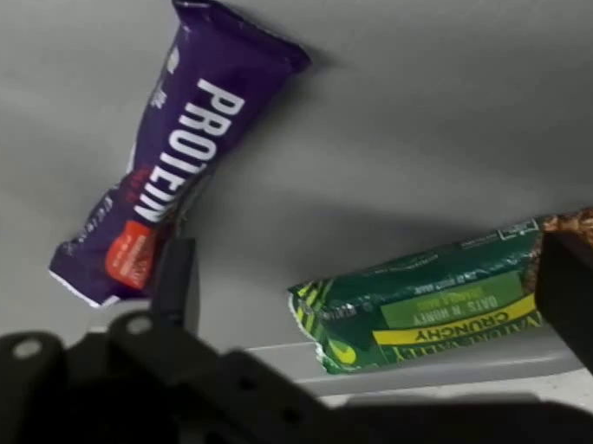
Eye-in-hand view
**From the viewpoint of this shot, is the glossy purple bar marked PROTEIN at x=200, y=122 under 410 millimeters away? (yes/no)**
yes

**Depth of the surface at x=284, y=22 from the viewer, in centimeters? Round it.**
21 centimeters

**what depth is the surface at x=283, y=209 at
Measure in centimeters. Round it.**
26 centimeters

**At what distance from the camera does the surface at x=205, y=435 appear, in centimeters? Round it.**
9 centimeters

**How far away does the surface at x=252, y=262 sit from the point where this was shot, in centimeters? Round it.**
27 centimeters

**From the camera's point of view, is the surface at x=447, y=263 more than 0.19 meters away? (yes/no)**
yes

